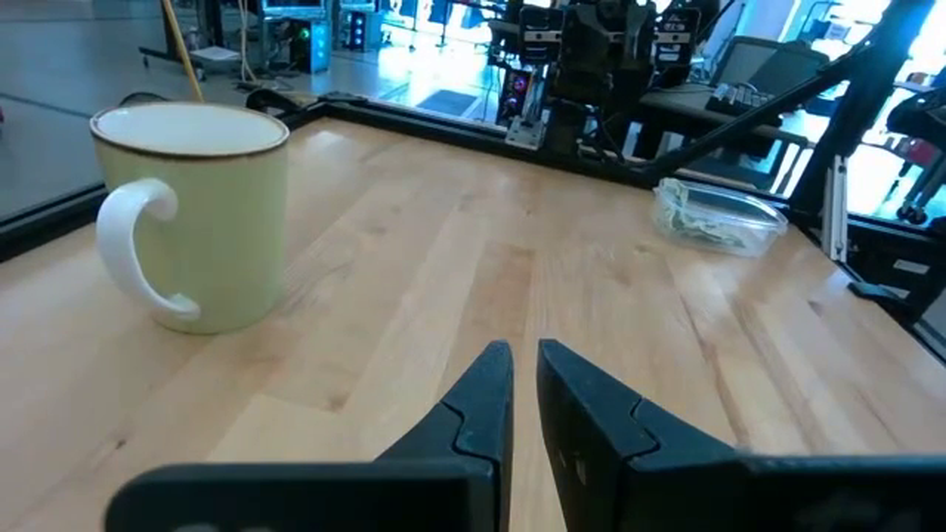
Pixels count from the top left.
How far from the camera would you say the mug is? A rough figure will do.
24 cm
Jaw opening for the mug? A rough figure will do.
10 cm
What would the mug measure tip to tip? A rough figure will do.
14 cm
